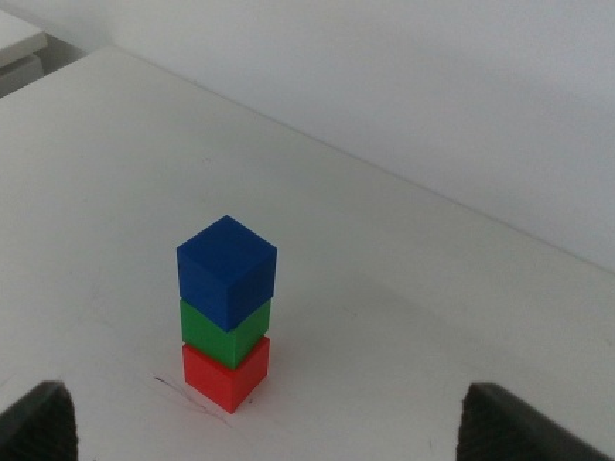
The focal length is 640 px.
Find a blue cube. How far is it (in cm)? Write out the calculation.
Location: (225, 259)
Endpoints: (186, 240), (266, 302)
Span in the image = √((266 − 186)² + (302 − 240)²) = 101 px
Real span ≈ 7.3 cm
Distance = focal length × real span / span in the image = 640 × 7.3 / 101 = 46.3 cm
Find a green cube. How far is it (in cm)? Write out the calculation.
Location: (225, 345)
Endpoints: (183, 334), (263, 334)
Span in the image = 263 − 183 = 80 px
Real span ≈ 6.1 cm
Distance = focal length × real span / span in the image = 640 × 6.1 / 80 = 48.8 cm
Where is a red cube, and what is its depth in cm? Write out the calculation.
Location: (225, 383)
Endpoints: (185, 380), (267, 372)
Span in the image = √((267 − 185)² + (380 − 372)²) = 82 px
Real span ≈ 6.7 cm
Distance = focal length × real span / span in the image = 640 × 6.7 / 82 = 52.3 cm
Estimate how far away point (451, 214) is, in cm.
69.1
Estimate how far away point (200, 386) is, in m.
0.52
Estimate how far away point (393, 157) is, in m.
0.73
